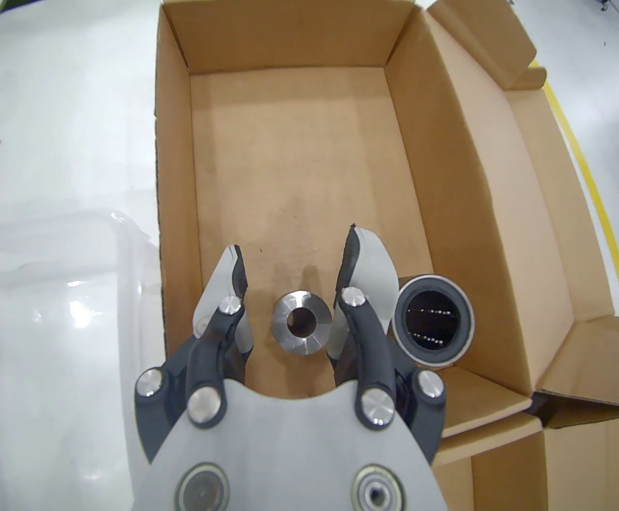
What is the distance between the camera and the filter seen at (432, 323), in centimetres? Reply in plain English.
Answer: Looking through the camera, the filter seen at (432, 323) is about 13.7cm away.
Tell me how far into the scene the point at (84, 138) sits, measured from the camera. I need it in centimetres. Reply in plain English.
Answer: Seen from the camera, the point at (84, 138) lies at a depth of 20.5cm.
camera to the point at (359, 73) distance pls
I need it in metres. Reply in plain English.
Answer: The point at (359, 73) has a depth from the camera of 0.237m.
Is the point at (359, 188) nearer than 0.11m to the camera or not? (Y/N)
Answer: N.
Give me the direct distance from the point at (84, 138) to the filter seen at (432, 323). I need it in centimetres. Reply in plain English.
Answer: Between the point at (84, 138) and the filter seen at (432, 323), the distance is 32.7cm.
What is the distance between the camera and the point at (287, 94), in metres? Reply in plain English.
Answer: The point at (287, 94) is at a depth of 0.225m.
